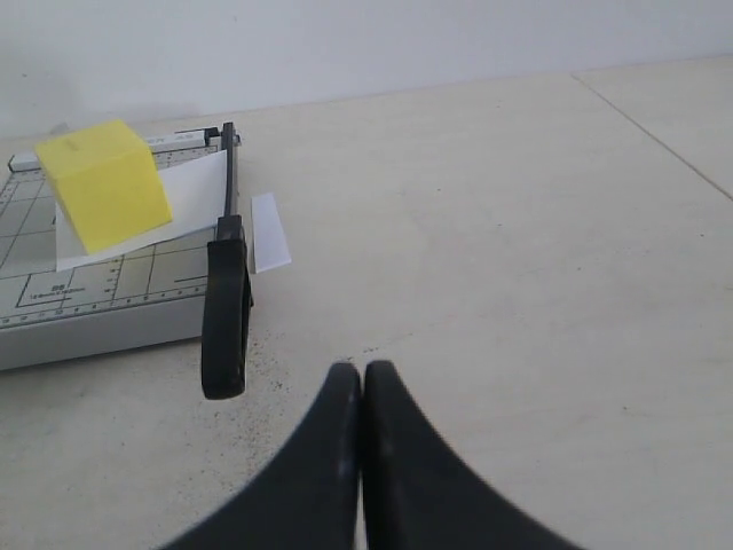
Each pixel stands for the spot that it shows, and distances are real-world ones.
Pixel (462,442) and pixel (190,493) sit about 14.0 cm from each other.
Comparing pixel (191,296) and pixel (148,22), the more distant object is pixel (148,22).
The direct distance between pixel (596,138) and pixel (148,22) works out to 45.7 cm.
